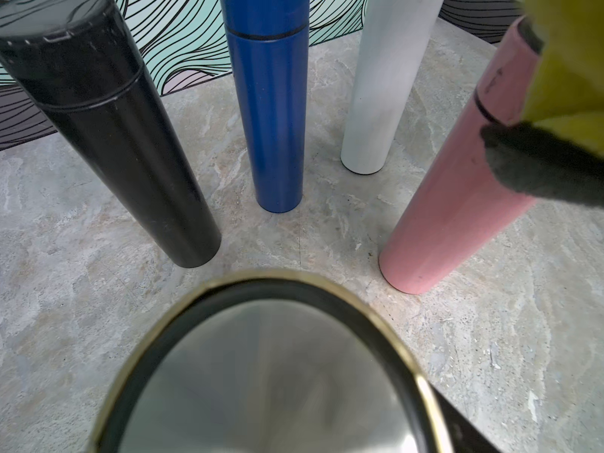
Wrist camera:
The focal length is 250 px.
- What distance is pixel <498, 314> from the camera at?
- 27.6cm.
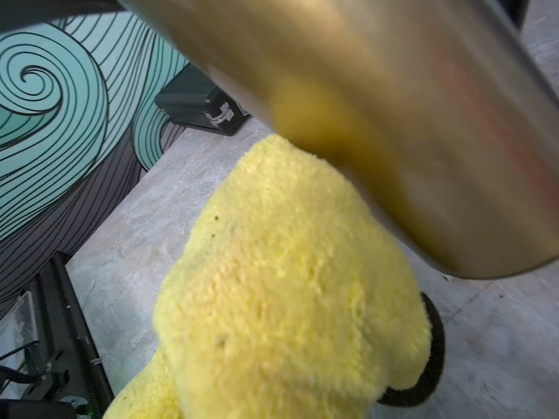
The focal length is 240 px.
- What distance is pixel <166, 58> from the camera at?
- 45.8cm.
